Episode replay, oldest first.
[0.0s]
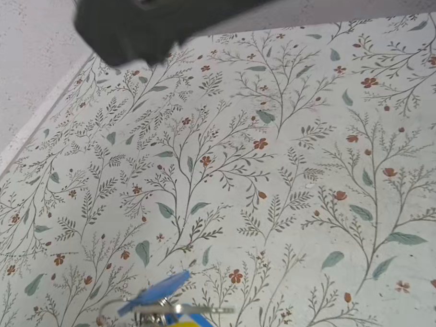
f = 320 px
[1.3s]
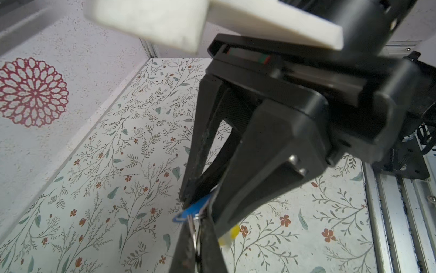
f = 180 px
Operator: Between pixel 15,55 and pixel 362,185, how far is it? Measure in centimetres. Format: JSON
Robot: {"result_cm": 79.7}
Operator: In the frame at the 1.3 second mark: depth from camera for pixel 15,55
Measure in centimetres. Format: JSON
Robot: {"result_cm": 37.6}
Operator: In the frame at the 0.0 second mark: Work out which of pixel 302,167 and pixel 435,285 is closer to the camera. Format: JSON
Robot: {"result": "pixel 435,285"}
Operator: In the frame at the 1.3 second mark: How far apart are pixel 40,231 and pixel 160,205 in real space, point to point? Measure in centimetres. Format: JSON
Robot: {"result_cm": 29.1}
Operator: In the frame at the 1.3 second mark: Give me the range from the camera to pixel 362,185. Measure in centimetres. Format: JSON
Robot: {"result_cm": 36.3}
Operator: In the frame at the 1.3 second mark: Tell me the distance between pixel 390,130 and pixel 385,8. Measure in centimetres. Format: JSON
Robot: {"result_cm": 5.8}
